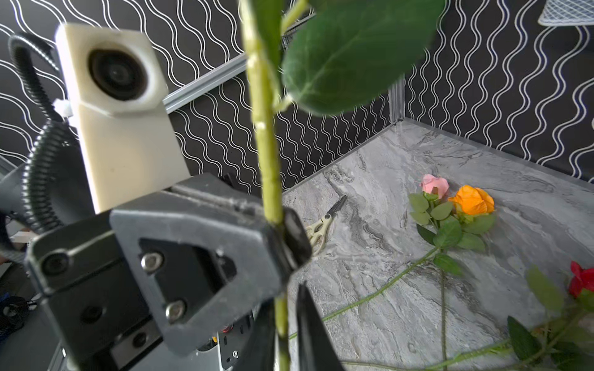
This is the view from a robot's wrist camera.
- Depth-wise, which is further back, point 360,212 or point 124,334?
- Point 360,212.
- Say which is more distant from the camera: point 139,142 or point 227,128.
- Point 227,128.
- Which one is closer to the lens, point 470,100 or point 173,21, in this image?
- Point 173,21.
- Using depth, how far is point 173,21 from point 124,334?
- 544 mm.
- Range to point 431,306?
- 369 mm.
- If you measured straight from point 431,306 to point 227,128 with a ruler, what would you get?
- 593 mm.
